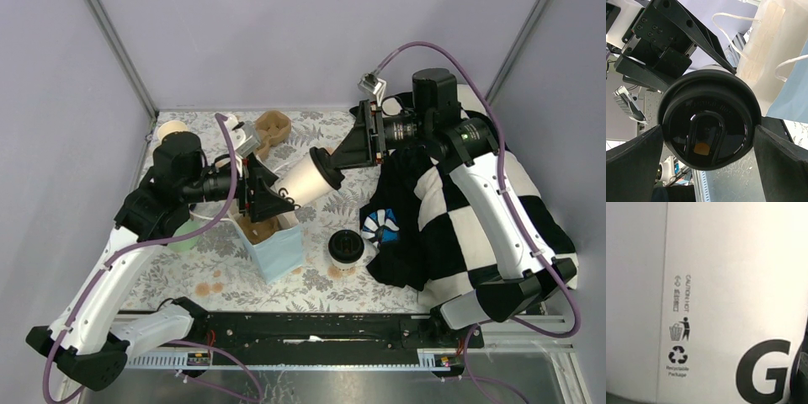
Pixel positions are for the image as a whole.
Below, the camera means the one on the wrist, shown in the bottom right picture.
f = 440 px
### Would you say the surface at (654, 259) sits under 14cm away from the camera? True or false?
true

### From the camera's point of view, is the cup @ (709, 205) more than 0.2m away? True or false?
false

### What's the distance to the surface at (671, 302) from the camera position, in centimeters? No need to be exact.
The surface at (671, 302) sits about 11cm away.

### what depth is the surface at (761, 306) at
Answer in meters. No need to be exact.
Around 0.11m.

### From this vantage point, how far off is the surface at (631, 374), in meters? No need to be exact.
Looks like 0.12m.

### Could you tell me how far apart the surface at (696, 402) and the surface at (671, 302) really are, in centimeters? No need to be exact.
It comes to 3cm.

